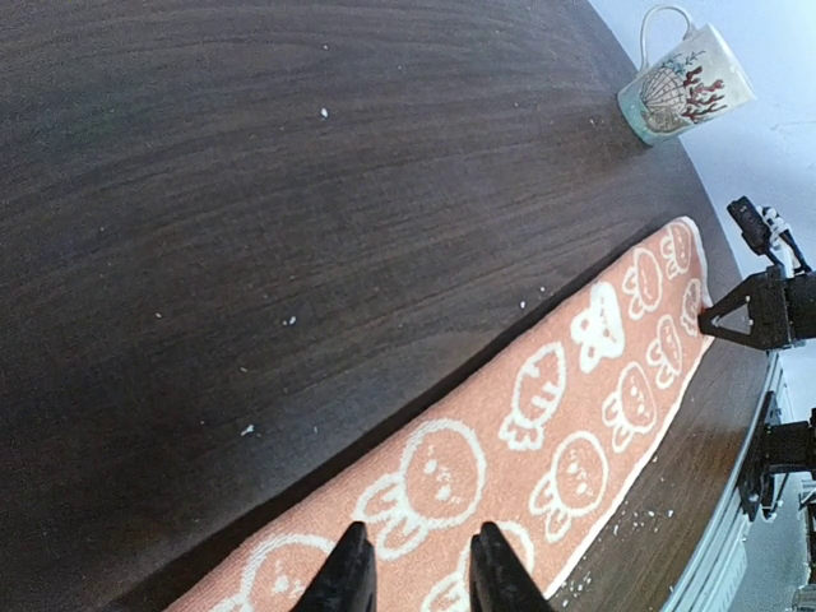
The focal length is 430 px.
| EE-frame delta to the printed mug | Right 266 millimetres, up 165 millimetres, forward 319 millimetres |
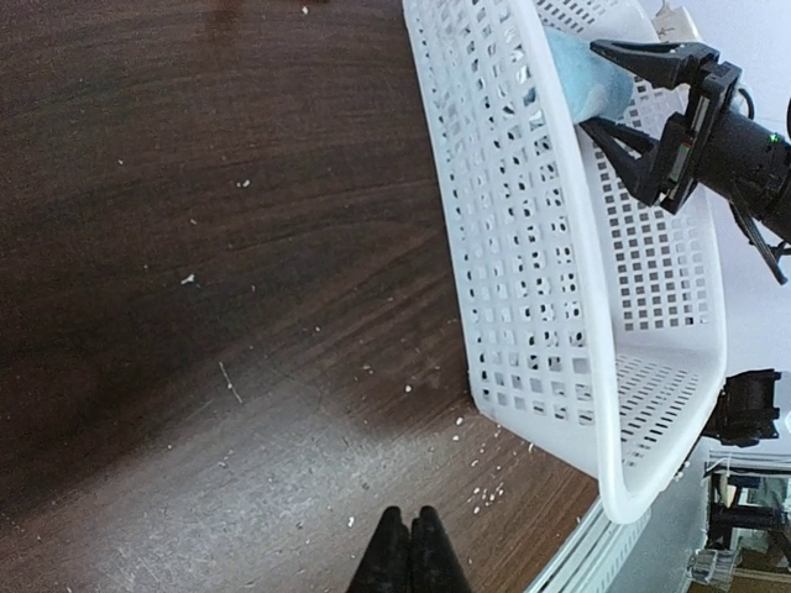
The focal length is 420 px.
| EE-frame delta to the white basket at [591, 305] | Right 64 millimetres, up 31 millimetres, forward 63 millimetres |
